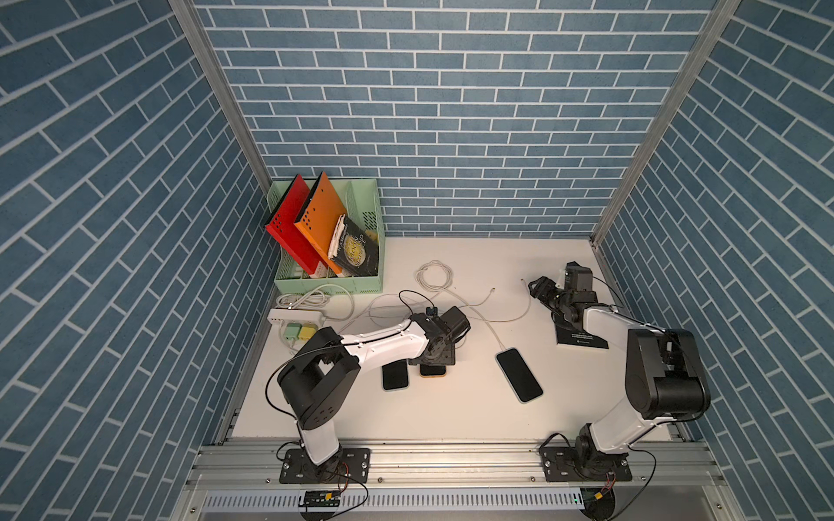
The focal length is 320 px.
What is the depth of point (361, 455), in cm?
76.2
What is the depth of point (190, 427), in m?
0.74
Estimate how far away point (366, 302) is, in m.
1.04
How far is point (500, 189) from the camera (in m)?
1.10
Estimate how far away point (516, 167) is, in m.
1.04
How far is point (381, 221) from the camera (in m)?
1.15
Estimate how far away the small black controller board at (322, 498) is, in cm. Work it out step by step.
True span ≈ 8.8 cm
Opposite edges: (303, 498), (340, 498)
Apparent span = 340 − 303 = 37 px
Depth = focal length × true span ÷ apparent span = 320 × 8.8 ÷ 37 = 76.1 cm
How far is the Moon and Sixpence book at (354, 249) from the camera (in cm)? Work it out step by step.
True span ≈ 17.8 cm
Opposite edges: (354, 221), (354, 277)
Apparent span = 277 − 221 = 56 px
Depth = focal length × true span ÷ apparent span = 320 × 17.8 ÷ 56 = 101.7 cm
